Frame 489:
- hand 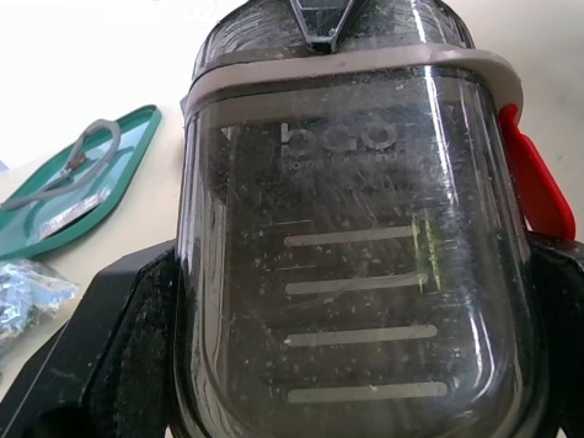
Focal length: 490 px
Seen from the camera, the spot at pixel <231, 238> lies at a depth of 0.08 metres.
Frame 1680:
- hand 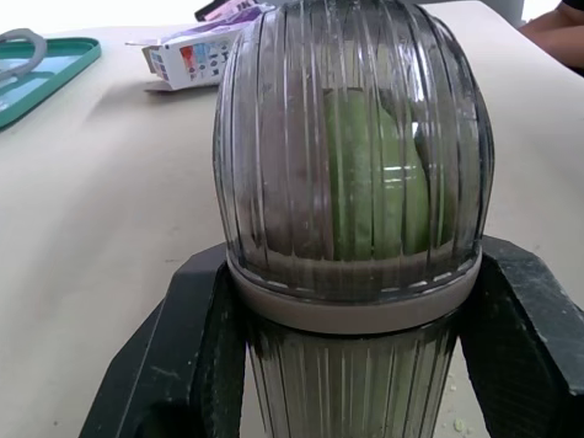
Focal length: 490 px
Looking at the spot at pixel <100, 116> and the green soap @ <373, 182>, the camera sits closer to the green soap @ <373, 182>.
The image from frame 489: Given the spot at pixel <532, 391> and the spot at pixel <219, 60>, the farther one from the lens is the spot at pixel <219, 60>.
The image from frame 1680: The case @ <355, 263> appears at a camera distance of 0.07 metres.
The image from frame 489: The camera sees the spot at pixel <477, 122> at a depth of 0.09 metres.
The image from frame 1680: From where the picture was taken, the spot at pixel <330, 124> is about 0.06 metres away.
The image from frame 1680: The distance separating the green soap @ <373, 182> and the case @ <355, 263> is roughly 0.01 metres.
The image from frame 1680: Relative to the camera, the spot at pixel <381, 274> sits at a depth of 0.07 metres.
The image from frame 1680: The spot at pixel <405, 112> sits 0.06 metres from the camera.
